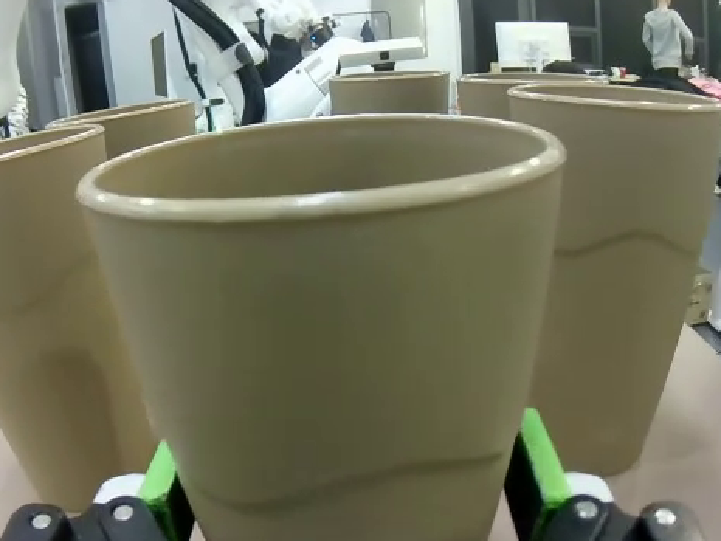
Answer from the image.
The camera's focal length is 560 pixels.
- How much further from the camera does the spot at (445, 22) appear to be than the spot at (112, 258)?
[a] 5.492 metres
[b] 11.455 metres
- a
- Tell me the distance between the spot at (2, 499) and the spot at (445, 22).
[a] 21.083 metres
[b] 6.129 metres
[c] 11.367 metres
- b
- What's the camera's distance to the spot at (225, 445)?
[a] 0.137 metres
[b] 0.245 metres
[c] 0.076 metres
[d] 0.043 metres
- c
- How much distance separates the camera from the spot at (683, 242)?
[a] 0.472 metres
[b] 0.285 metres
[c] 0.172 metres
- c
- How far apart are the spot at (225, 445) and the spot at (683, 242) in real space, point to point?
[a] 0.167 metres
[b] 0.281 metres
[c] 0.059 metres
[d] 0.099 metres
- a
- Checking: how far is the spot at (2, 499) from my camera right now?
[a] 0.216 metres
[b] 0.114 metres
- a
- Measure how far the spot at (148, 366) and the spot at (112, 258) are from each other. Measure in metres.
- 0.018 metres
